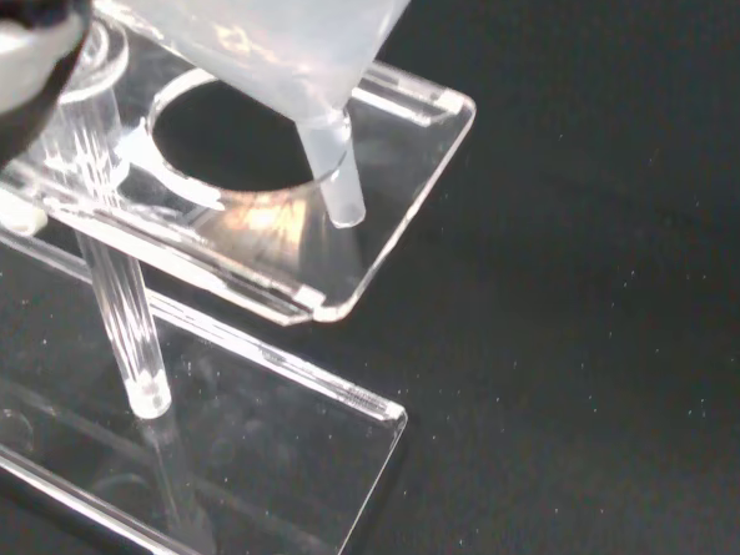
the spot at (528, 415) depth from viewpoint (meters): 0.34
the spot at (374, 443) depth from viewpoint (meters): 0.32
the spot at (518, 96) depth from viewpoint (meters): 0.48
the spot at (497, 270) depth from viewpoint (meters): 0.39
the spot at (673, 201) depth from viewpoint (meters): 0.43
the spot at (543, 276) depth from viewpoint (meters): 0.39
